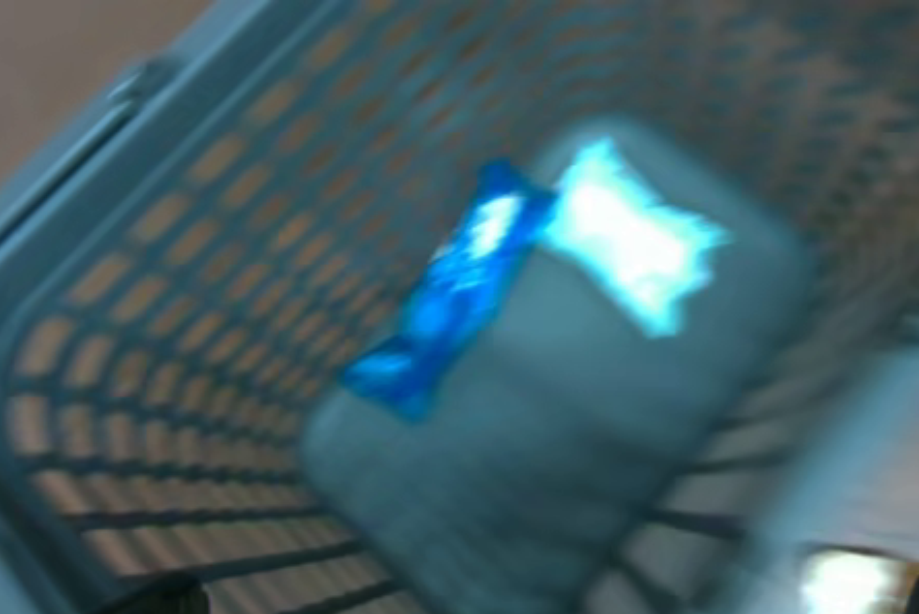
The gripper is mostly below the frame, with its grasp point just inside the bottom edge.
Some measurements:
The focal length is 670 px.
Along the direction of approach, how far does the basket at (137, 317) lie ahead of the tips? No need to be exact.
9 inches

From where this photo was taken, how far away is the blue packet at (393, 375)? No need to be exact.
17 inches

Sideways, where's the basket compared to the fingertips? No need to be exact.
7 inches left

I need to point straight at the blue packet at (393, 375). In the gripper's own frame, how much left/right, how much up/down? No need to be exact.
4 inches left, then 5 inches down

